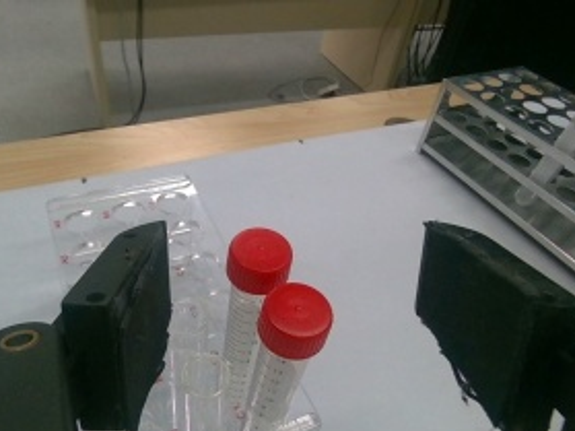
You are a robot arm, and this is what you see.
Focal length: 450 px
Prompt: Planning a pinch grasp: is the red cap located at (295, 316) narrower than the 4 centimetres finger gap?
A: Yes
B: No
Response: A

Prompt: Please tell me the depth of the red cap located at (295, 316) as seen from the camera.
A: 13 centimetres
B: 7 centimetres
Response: A

